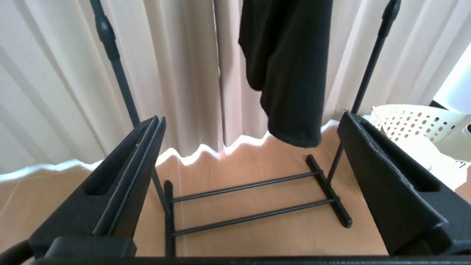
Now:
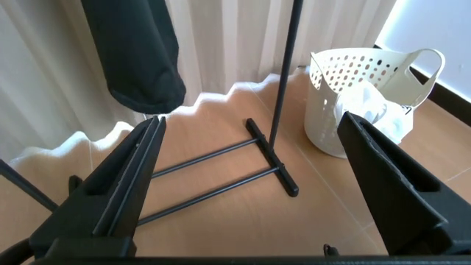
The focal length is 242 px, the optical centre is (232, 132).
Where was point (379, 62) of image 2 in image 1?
[436, 119]
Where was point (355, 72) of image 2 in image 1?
[412, 125]
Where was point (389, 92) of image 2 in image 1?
[445, 147]
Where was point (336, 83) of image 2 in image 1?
[393, 133]
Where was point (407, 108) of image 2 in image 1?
[461, 163]
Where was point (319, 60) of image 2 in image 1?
[379, 112]
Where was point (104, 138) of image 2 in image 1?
[190, 155]
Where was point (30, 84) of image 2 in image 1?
[155, 109]
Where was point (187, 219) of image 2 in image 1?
[253, 231]
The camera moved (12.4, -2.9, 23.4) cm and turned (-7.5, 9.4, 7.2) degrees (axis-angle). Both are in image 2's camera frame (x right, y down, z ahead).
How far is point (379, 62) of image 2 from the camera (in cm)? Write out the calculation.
Same point in image 1: (436, 119)
Lens distortion: small
With the camera's turn undone = (436, 119) rotated by (7.5, -9.4, -7.2) degrees = (375, 69)
Disparity in y = 69 - 62 = 7 px, too small to triangulate
Depth ~ 102.5 cm
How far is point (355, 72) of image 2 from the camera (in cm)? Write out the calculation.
Same point in image 1: (412, 125)
Lens distortion: small
With the camera's turn undone = (412, 125) rotated by (7.5, -9.4, -7.2) degrees = (355, 77)
Disparity in y = 77 - 72 = 5 px, too small to triangulate
Depth ~ 108.5 cm
